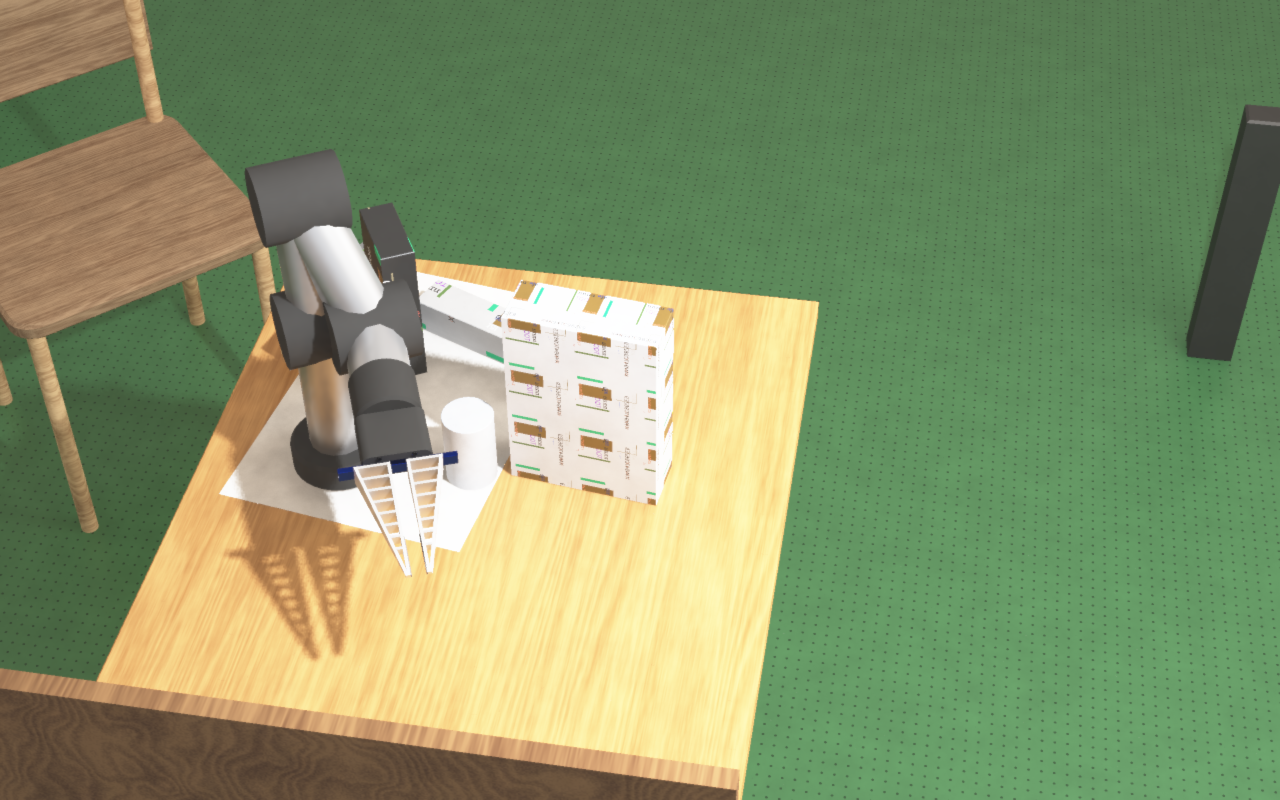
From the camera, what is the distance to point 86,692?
63.38 inches

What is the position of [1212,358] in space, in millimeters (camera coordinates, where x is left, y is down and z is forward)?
(-1049, -76, 3565)

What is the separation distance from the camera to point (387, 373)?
6.223 ft

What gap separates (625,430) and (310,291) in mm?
352

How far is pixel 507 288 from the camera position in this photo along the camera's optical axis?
92.34 inches

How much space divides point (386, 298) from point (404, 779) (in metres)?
0.54

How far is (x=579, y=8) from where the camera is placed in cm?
445.2

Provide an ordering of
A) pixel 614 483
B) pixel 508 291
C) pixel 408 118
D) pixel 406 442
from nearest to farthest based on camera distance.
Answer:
pixel 406 442, pixel 614 483, pixel 508 291, pixel 408 118

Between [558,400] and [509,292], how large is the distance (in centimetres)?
35.6

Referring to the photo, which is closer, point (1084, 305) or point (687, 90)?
point (1084, 305)

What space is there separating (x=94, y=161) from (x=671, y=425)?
61.73 inches

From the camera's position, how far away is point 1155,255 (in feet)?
12.45

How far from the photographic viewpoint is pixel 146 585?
2000mm

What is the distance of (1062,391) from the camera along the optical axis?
3.51 metres

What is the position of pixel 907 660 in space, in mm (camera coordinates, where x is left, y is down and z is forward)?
(-420, 409, 3059)

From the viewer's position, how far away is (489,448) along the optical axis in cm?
207.0

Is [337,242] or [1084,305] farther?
[1084,305]
